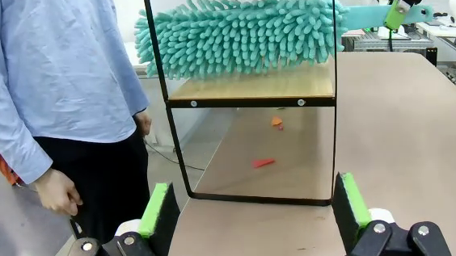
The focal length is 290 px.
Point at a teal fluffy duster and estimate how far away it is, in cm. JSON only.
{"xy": [209, 38], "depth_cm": 33.6}
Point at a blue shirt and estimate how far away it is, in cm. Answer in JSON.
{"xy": [54, 76], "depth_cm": 45.4}
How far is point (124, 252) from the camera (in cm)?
8.6
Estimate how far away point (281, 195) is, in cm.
40.6
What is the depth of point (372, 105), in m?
0.617
